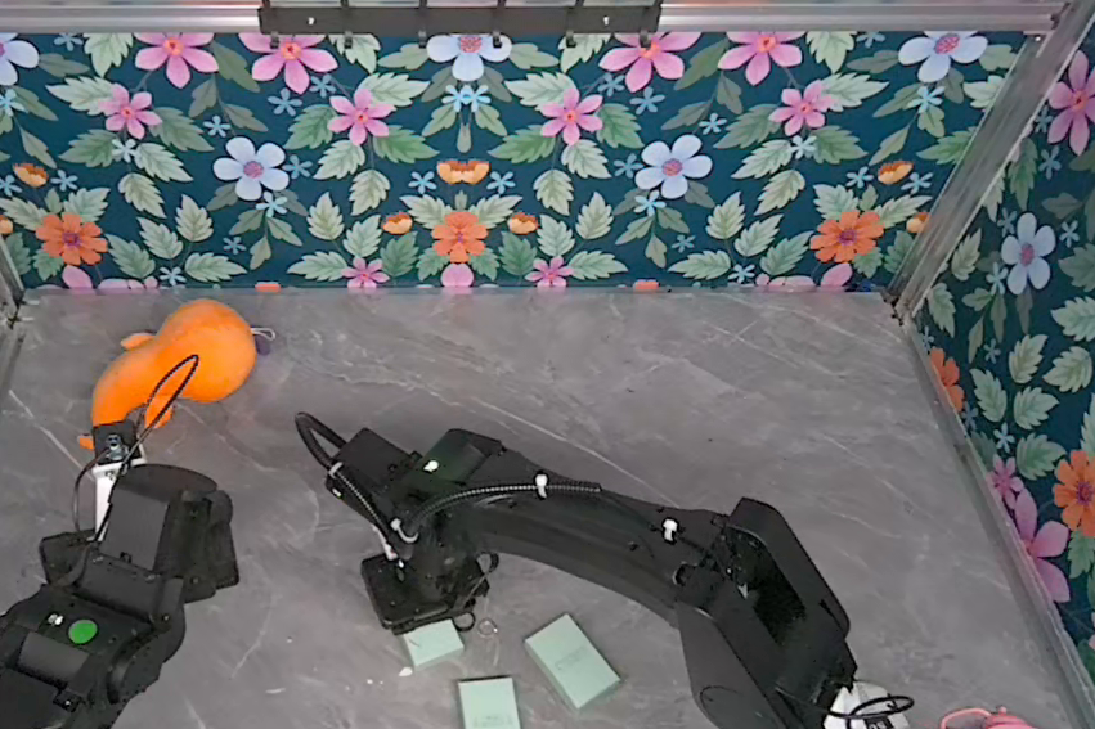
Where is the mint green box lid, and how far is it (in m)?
(492, 728), 0.856 m
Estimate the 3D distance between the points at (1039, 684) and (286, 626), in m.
0.731
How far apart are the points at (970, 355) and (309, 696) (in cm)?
88.0
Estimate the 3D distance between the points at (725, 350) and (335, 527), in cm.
53.7
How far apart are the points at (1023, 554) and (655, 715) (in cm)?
49.4
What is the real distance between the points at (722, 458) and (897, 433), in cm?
20.5
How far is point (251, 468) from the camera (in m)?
1.066
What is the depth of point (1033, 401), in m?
1.038
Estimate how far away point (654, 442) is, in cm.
108.7
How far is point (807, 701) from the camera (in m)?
0.558
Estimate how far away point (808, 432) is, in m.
1.097
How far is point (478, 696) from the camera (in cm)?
87.2
